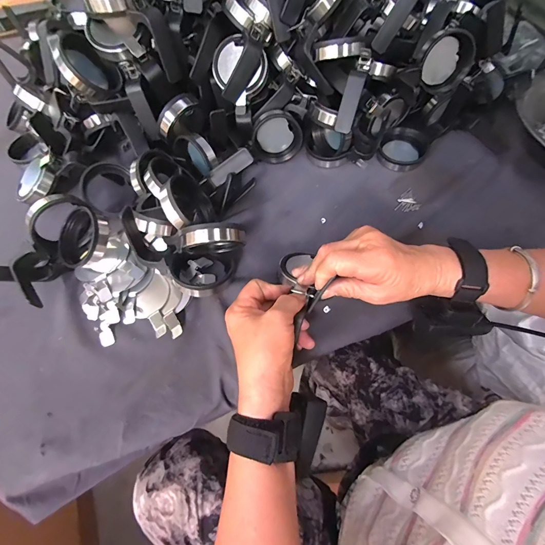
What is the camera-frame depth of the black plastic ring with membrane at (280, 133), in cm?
45.1
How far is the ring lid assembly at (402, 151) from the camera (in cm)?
46.5
